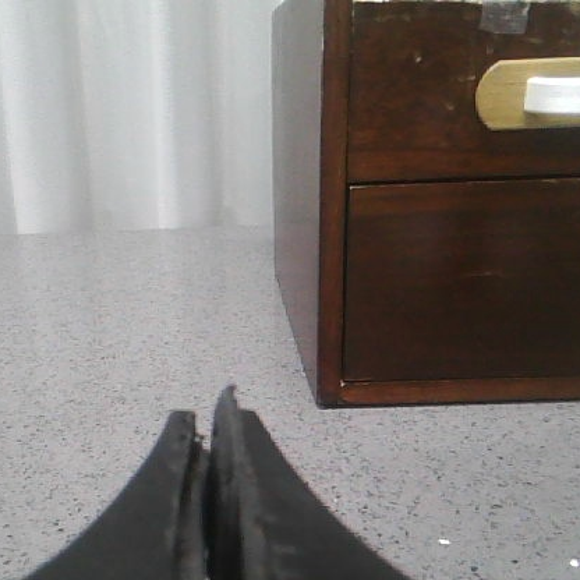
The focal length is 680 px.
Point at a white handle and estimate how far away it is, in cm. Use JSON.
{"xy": [569, 96], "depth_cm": 27.5}
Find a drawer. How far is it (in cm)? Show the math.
Location: (523, 278)
Edge pixels: (500, 182), (503, 379)
Size in the image = √((503 - 500)² + (379 - 182)²) = 197 px
Real size ≈ 9.8 cm
Depth = focal length × real size / size in the image = 680 × 9.8 / 197 = 33.8 cm
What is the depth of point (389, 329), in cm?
33.5
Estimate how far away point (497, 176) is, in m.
0.312
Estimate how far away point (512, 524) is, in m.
0.260
